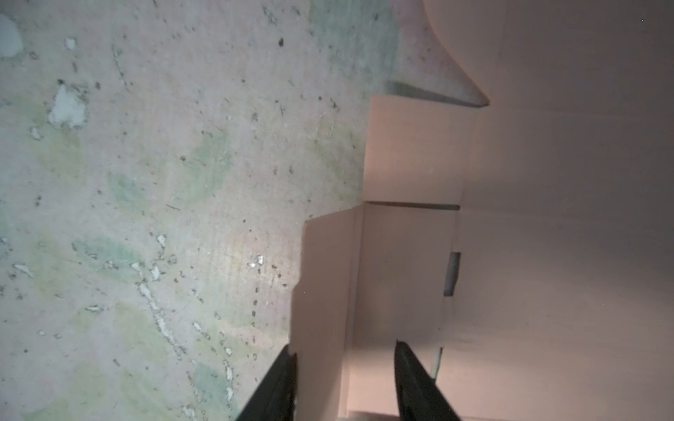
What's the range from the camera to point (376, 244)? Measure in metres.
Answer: approx. 0.105 metres
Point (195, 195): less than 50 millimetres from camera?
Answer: no
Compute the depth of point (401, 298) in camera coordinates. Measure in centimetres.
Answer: approx. 10.9 centimetres
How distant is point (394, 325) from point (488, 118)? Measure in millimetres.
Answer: approx. 92 millimetres
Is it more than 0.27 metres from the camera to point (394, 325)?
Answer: no
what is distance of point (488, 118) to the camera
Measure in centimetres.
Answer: approx. 9.4 centimetres
